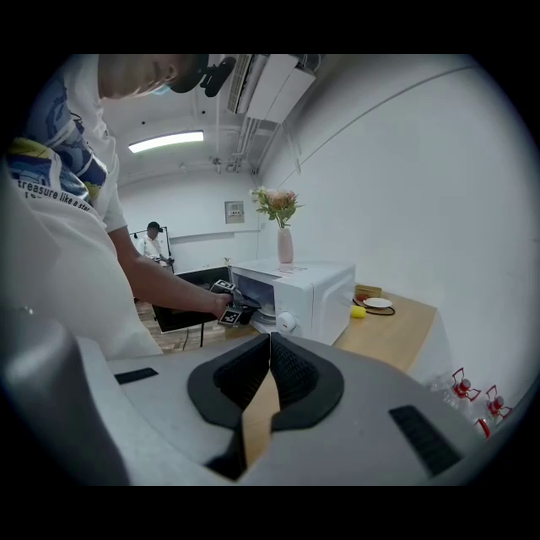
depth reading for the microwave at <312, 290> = 0.22 m
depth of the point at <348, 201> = 0.91 m
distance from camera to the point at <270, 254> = 2.75 m
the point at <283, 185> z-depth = 1.87 m
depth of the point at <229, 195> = 2.81 m
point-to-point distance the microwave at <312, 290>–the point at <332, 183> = 1.28 m
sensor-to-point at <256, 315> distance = 0.47 m
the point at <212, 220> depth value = 2.77 m
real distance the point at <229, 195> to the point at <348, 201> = 2.80 m
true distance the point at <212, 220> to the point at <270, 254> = 1.61 m
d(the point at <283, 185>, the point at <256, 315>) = 2.12 m
